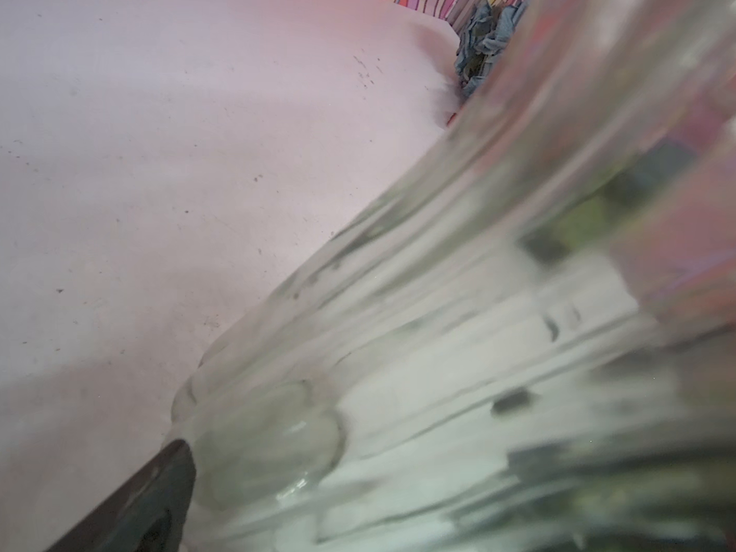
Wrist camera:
Q1. Distance between the point at x=0, y=248 and the point at x=98, y=417 please
Measure in cm. Answer in JSON.
A1. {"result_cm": 8.3}

Q2. What's the camera depth reading for the point at x=183, y=481, in cm? Answer in JSON.
A2. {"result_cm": 9.0}

Q3. Given the point at x=53, y=436 and the point at x=159, y=343, return the one closer to the camera. Answer in JSON.
A3. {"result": "point at x=53, y=436"}

Q4. Quick sanity check: the point at x=98, y=417 more than 20 cm out from the camera? Answer in JSON.
A4. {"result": false}

Q5. I'd like the distance from the camera to the point at x=0, y=248. Measure in cm. Answer in JSON.
A5. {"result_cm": 15.0}

Q6. Range to the point at x=202, y=77, in cm? Answer in JSON.
A6. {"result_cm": 25.5}

Q7. The point at x=91, y=507 is how far from the camera, in cm? Answer in JSON.
A7. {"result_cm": 13.1}

